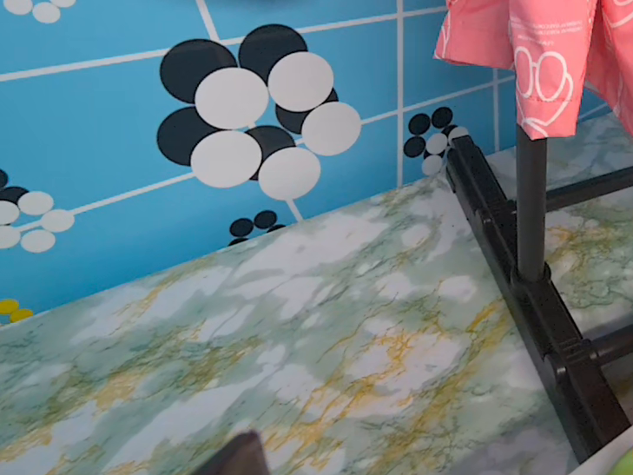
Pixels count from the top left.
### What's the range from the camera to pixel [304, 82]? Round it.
Approximately 55cm

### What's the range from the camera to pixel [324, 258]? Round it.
Approximately 58cm

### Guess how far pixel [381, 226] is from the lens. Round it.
Approximately 59cm

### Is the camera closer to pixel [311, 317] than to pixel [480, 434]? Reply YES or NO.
NO

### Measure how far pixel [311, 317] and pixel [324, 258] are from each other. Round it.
Approximately 6cm

